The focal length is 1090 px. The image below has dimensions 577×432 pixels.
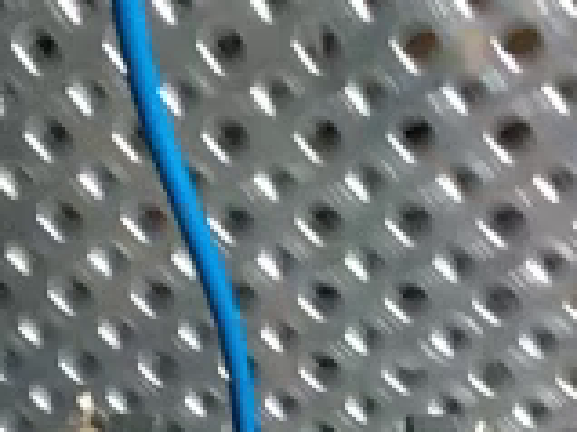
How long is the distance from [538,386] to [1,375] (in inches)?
5.22

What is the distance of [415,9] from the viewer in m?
0.22

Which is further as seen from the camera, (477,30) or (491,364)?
(491,364)

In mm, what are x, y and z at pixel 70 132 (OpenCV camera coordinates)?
(-48, -18, 243)

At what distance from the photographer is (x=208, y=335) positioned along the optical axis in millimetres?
262

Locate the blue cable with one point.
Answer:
[194, 219]

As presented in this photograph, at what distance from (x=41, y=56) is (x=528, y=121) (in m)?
0.10

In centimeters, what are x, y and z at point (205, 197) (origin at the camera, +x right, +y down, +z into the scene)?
(-1.9, -0.4, 24.6)

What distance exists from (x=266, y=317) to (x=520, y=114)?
0.07 meters

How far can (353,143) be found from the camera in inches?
9.33

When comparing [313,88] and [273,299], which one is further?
[273,299]

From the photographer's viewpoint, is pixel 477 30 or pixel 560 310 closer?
pixel 477 30

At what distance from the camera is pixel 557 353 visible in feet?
0.83

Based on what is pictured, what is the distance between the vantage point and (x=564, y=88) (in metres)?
0.23

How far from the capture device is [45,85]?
0.24m

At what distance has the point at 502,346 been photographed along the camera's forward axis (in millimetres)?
253

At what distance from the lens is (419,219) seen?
0.24 m

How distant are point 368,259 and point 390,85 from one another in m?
0.04
